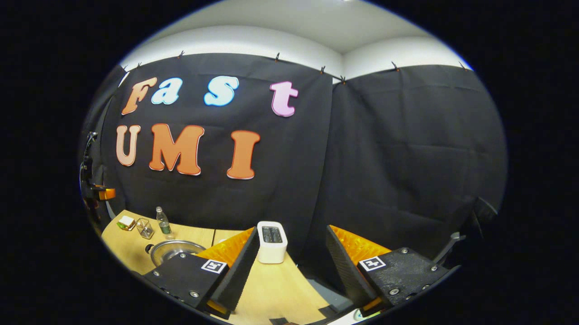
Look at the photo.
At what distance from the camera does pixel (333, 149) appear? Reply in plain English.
Roughly 970 mm.
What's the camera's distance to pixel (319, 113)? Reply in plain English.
919 mm.
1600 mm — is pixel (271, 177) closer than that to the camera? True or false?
true
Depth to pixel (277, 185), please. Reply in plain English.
811 mm.
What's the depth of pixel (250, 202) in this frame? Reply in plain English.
Approximately 756 mm.
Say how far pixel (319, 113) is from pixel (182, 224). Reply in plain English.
That's roughly 1202 mm.
